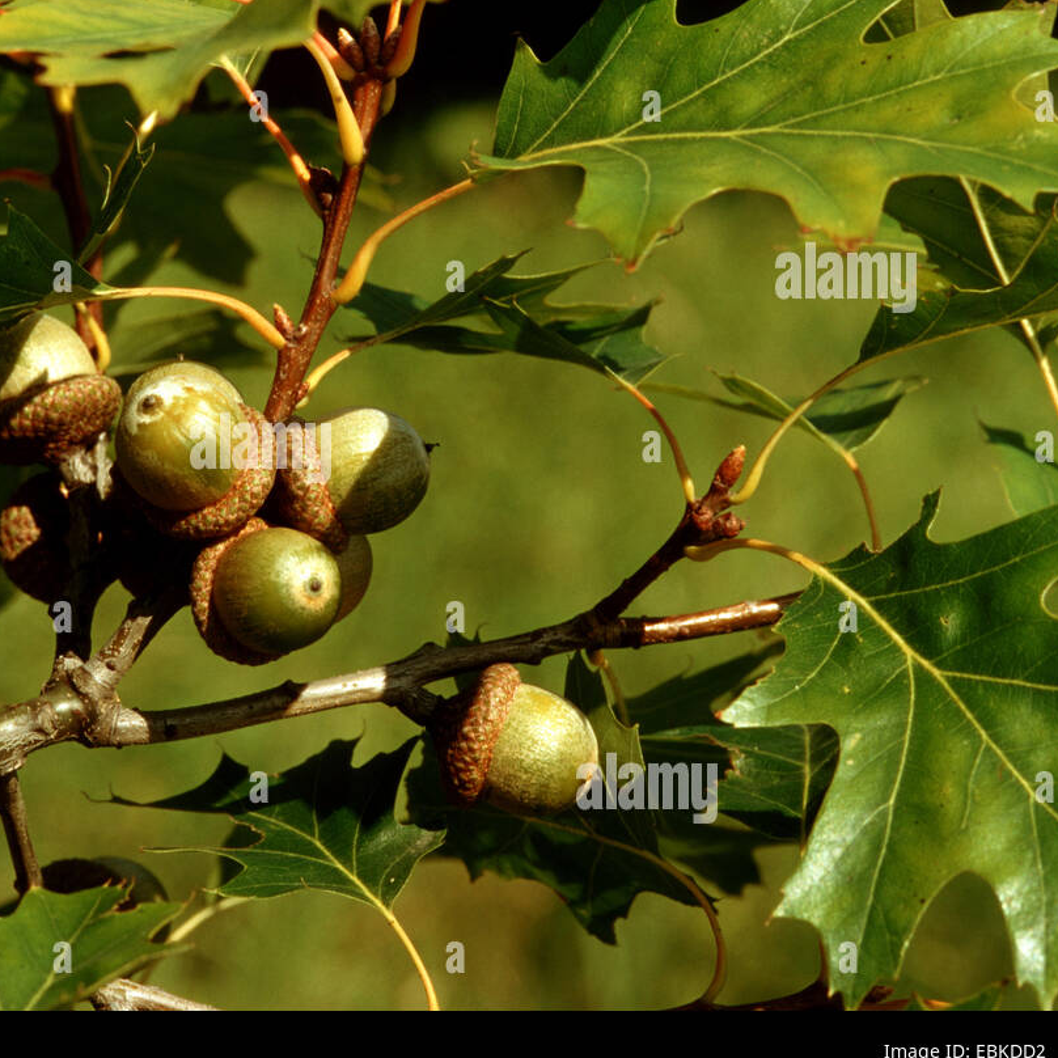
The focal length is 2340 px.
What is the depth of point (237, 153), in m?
0.394
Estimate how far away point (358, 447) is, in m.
0.309
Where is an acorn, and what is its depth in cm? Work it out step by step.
Pixel: (193, 451)
Edge pixels: (156, 368), (228, 533)
Size in the image = √((228 − 156)² + (533 − 368)²) = 180 px
True size ≈ 2.3 cm
Depth = focal length × true size / size in the image = 2340 × 2.3 / 180 = 29.9 cm
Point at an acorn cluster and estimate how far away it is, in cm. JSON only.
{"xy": [194, 487], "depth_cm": 29.7}
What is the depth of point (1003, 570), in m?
0.299
